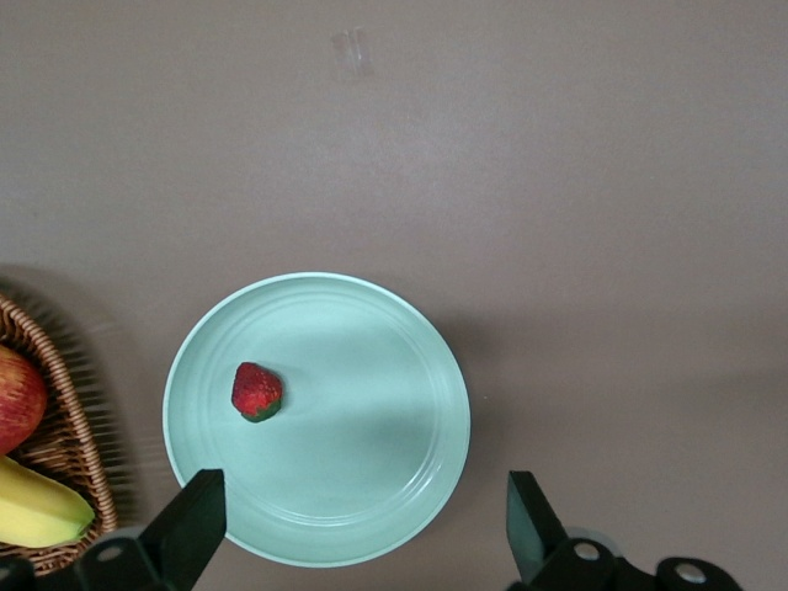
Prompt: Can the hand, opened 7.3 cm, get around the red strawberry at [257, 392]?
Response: Yes.

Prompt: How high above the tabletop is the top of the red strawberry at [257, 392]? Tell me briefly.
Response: Its top is 3.4 cm up.

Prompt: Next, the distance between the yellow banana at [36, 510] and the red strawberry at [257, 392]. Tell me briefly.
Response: Around 15.3 cm.

